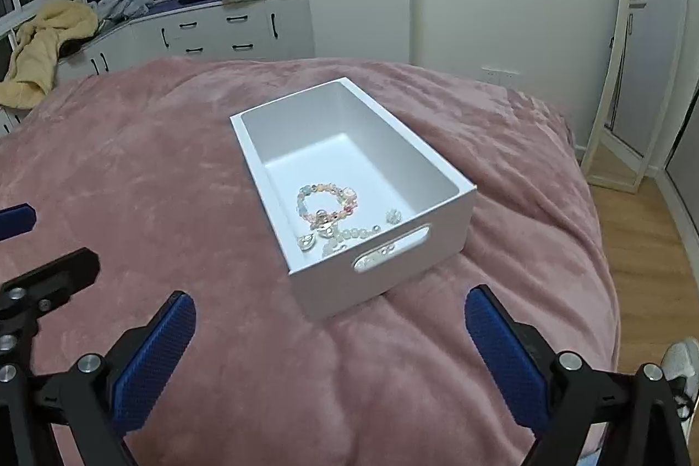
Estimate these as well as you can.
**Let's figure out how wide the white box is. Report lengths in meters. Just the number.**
0.181

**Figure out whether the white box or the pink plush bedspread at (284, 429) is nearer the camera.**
pink plush bedspread

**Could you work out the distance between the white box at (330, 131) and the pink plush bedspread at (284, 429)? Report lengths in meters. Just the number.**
0.429

